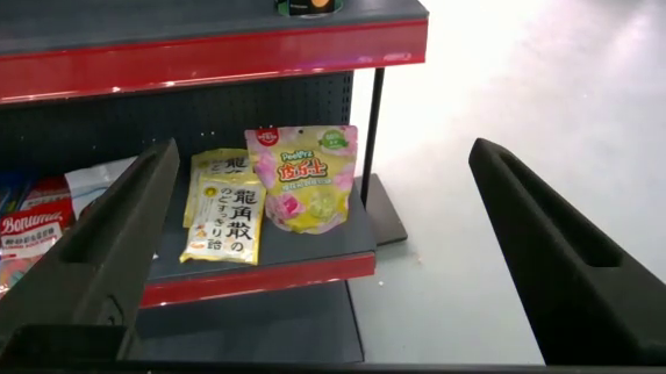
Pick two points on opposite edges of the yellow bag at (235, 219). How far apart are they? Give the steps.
Actual span ≈ 11.9 cm
Opposite edges: (196, 215), (260, 223)
Apparent span = √((260 - 196)² + (223 - 215)²) = 64 px
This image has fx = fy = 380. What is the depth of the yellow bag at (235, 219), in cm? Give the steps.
Distance from the camera = focal length × actual span / apparent span = 380 × 11.9 / 64 = 70.7 cm
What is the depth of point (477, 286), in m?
1.231
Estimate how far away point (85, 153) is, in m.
0.801
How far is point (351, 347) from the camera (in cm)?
95.9
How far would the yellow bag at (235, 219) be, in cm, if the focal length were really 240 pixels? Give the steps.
Distance from the camera = focal length × actual span / apparent span = 240 × 11.9 / 64 = 44.6 cm
